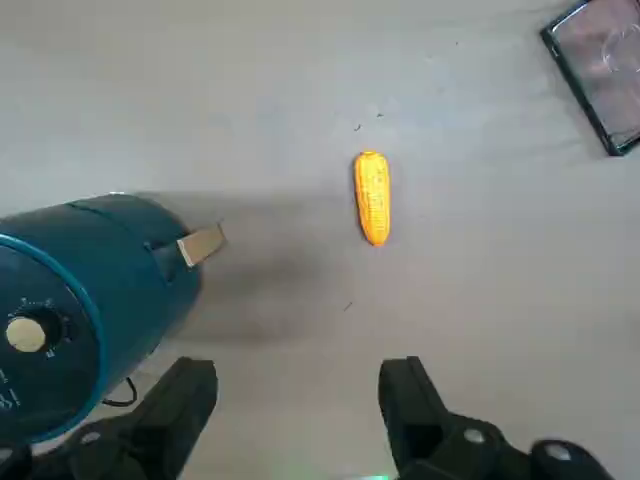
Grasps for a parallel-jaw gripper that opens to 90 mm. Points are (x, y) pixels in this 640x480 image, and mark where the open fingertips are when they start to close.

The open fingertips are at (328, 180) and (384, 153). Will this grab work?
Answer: No

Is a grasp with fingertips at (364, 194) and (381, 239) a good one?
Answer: No

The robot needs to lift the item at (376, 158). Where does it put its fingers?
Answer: [[349, 200], [393, 196]]

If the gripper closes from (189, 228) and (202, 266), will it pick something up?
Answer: Yes

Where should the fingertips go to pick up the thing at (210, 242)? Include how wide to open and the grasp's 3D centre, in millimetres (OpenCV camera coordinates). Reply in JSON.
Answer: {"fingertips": [[180, 217], [207, 277]], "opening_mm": 81, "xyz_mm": [-160, 5, 480]}

